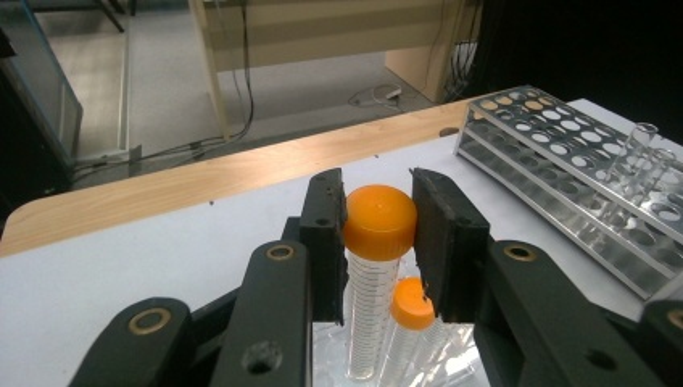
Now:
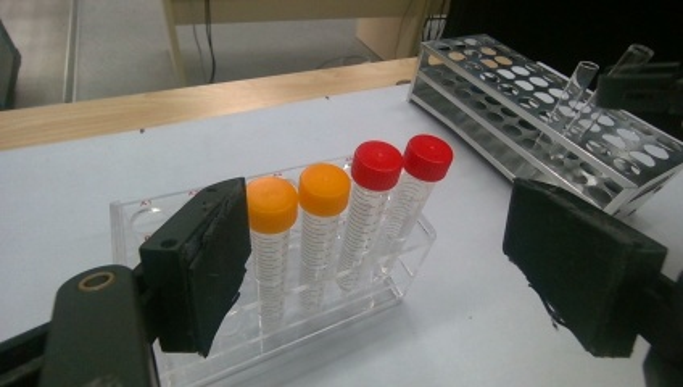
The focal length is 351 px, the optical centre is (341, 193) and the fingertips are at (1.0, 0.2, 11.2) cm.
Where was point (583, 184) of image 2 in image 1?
[652, 246]
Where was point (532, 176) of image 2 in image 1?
[591, 233]
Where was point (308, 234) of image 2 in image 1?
[397, 345]
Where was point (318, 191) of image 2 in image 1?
[407, 306]
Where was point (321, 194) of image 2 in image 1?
[409, 310]
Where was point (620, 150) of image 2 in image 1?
out of view
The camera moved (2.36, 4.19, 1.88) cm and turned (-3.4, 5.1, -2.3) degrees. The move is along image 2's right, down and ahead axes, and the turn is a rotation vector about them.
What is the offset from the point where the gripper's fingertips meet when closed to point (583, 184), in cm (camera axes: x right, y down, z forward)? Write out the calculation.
Same point in image 1: (652, 246)
Lens distortion: small
With the camera's turn undone = (652, 246) rotated by (3.4, -5.1, 2.3) degrees = (596, 233)
Disparity in y = 233 - 184 = 49 px
Pixels from centre = 233 - 193 = 40 px
Depth = (focal length * move down - pixels from centre * move ahead) / disparity = (351 * 4.19 - 40 * 1.88) / 49 = (1470.69 - 75.2) / 49 = 1395.49 / 49 = 28.5 cm
Right of the camera ≈ 19.9 cm
Down from the camera ≈ -0.7 cm
Offset = (right, down, depth) - fingertips = (19.9, -0.7, 28.5) - (1.0, 0.2, 11.2) = (18.9, -0.9, 17.3) cm
Would closing now pinch that exact spot? no
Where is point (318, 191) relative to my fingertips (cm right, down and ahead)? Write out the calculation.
Same point in image 1: (407, 306)
Lens distortion: small
With the camera's turn undone = (407, 306) rotated by (3.4, -5.1, 2.3) degrees = (370, 284)
Disparity in y = 284 - 191 = 93 px
Pixels from centre = 284 - 193 = 91 px
Depth = (focal length * move down - pixels from centre * move ahead) / disparity = (351 * 4.19 - 91 * 1.88) / 93 = (1470.69 - 171.08) / 93 = 1299.61 / 93 = 14.0 cm
Right of the camera = (x - centre x) * depth / focal length = (318 - 341) * 14.0 / 351 = -0.9 cm
Down from the camera = (y - centre y) * depth / focal length = (191 - 193) * 14.0 / 351 = -0.1 cm
Offset = (right, down, depth) - fingertips = (-0.9, -0.1, 14.0) - (1.0, 0.2, 11.2) = (-1.9, -0.3, 2.8) cm
Would closing now pinch that exact spot? no
